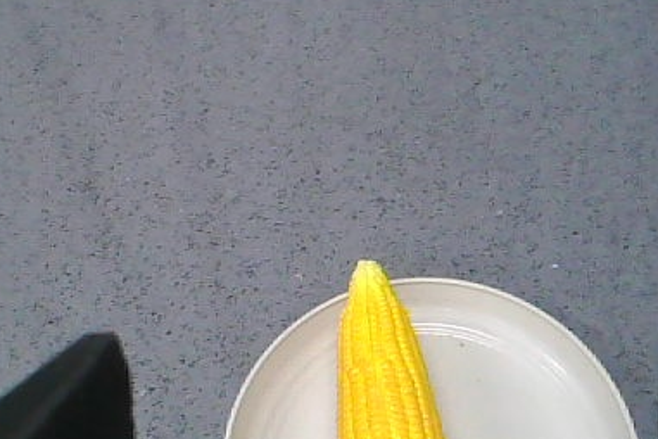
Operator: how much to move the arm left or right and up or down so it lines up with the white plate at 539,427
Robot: 76 millimetres right, 209 millimetres down
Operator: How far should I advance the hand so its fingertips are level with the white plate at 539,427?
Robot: about 250 millimetres
